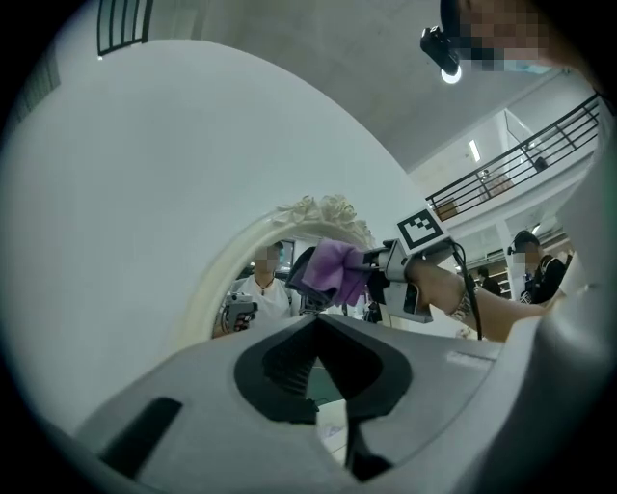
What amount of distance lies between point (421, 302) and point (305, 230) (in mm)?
254

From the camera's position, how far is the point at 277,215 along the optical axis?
10.72 inches

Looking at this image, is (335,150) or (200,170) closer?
(200,170)

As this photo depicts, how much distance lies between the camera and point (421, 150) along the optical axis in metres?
3.248

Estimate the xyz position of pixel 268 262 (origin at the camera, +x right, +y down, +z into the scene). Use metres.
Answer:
(-0.082, 0.035, 0.274)

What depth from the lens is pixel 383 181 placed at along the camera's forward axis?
0.659 m

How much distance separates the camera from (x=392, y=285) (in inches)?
7.76

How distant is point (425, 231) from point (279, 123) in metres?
0.522

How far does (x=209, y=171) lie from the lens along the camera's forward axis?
0.239 metres

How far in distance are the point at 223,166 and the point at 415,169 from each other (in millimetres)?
5371

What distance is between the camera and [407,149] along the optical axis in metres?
3.450

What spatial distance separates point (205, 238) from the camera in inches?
8.06

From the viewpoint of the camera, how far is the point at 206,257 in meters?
0.197

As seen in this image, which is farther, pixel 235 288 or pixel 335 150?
pixel 335 150

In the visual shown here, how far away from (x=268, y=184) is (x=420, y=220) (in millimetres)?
291

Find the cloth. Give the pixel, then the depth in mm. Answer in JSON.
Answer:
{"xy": [334, 270], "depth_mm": 293}

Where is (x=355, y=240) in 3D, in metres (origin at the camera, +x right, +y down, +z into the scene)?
(0.118, -0.011, 0.379)

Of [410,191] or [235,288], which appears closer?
[235,288]
